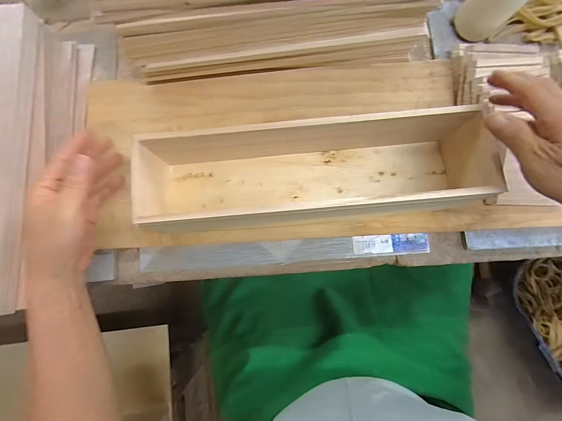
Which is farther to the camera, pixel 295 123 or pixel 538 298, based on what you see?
pixel 538 298

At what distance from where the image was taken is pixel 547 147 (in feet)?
0.785

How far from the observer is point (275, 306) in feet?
1.586

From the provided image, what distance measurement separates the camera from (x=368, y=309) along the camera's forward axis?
1.568 ft

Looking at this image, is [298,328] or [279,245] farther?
[298,328]

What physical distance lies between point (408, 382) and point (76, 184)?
0.452 metres

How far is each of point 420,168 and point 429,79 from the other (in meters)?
0.146

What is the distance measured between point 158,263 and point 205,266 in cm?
6.8

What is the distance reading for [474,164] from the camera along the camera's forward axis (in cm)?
32.2

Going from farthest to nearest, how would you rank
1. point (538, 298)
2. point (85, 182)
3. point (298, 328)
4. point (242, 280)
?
point (538, 298)
point (242, 280)
point (298, 328)
point (85, 182)

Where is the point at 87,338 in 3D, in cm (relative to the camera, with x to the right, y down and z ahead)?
(-19.7, 13.0, 28.5)

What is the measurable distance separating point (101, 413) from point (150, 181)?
24.2 cm

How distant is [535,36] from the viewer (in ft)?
1.383

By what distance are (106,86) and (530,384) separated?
1.492m

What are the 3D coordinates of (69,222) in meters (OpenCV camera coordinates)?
(-0.199, 0.011, 0.263)

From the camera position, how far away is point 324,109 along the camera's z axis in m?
0.410

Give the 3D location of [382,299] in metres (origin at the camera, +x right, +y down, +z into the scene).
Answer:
(0.175, 0.155, 0.486)

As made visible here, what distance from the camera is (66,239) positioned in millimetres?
264

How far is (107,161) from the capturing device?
0.328m

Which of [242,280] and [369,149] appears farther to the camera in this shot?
[242,280]

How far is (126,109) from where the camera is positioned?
0.418m

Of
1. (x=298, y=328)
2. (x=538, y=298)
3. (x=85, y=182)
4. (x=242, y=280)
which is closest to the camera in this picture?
(x=85, y=182)

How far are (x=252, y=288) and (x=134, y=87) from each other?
1.251 ft
